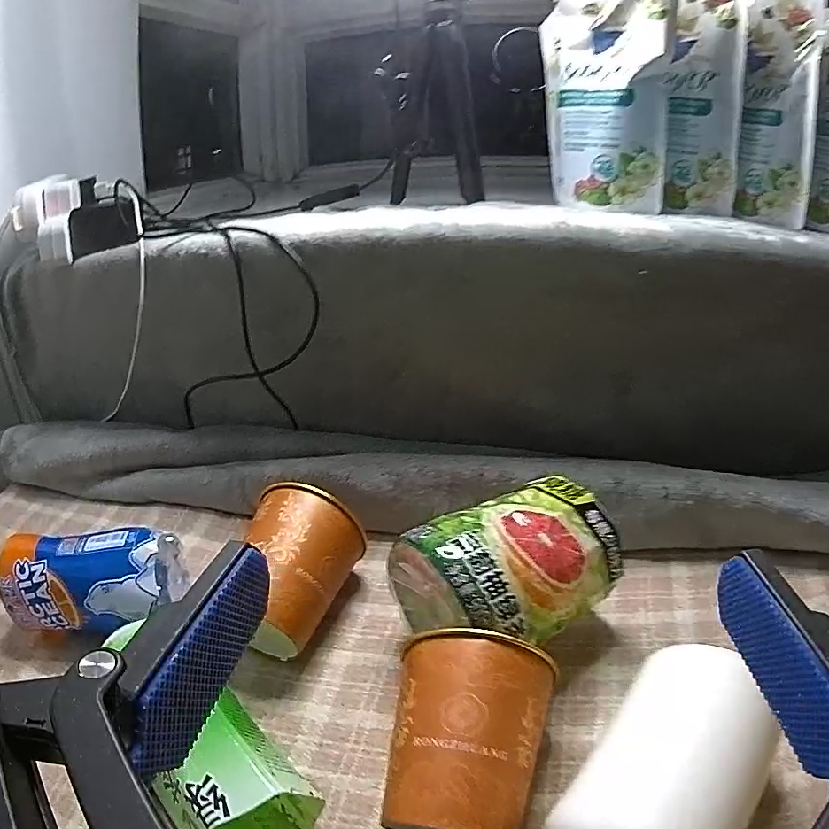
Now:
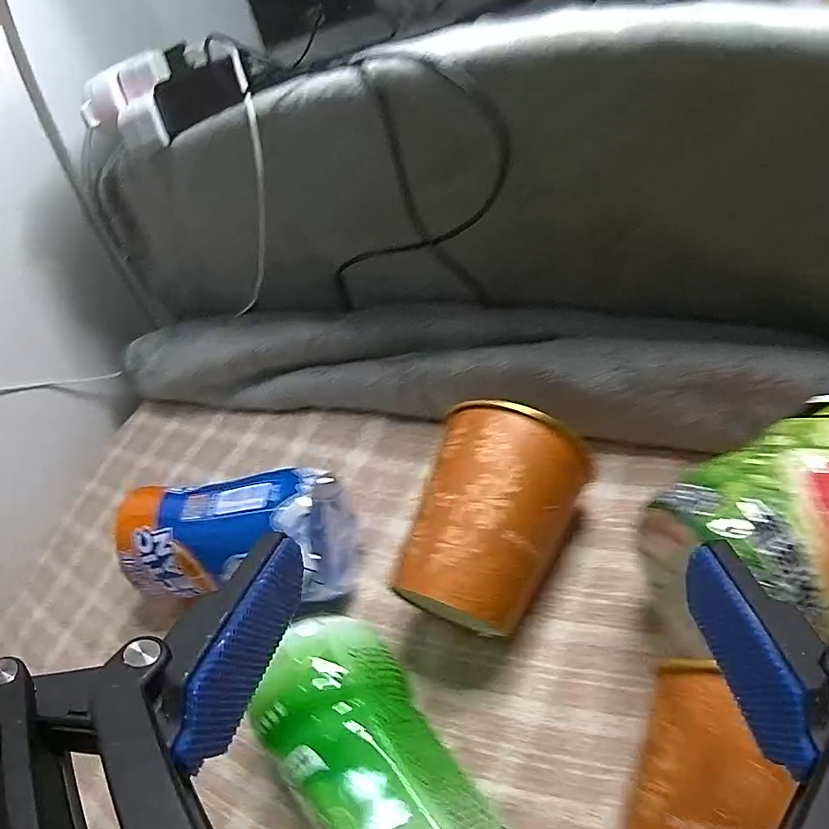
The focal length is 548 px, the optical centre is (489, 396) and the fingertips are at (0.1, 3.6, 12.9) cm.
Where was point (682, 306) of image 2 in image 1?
[439, 431]
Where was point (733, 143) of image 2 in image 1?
[475, 308]
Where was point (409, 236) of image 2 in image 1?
[244, 366]
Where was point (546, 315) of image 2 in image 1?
[339, 437]
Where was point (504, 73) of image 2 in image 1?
[323, 253]
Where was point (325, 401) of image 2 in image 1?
[166, 497]
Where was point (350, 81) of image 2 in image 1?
[219, 244]
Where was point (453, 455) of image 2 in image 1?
[261, 518]
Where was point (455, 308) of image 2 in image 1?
[272, 430]
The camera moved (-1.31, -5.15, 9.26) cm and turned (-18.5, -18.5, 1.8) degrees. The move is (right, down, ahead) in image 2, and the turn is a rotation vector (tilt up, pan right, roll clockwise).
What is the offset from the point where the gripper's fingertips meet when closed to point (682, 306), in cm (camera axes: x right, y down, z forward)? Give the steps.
Same point in image 1: (439, 431)
Lens distortion: too large to triangulate
Depth ≈ 26.5 cm
Right of the camera ≈ 9.9 cm
Down from the camera ≈ -4.6 cm
From the fingertips = (right, down, depth) - fingertips = (9.9, -4.6, 26.5) - (0.1, 3.6, 12.9) = (9.8, -8.2, 13.6) cm
Would the fingertips close on that exact spot? no
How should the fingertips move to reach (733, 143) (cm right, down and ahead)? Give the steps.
Same point in image 1: (475, 308)
Lens distortion: too large to triangulate
Depth ≈ 19.6 cm
Right of the camera ≈ 10.3 cm
Down from the camera ≈ -10.7 cm
From the fingertips = (right, down, depth) - fingertips = (10.3, -10.7, 19.6) - (0.1, 3.6, 12.9) = (10.2, -14.3, 6.7) cm
Would the fingertips close on that exact spot? no
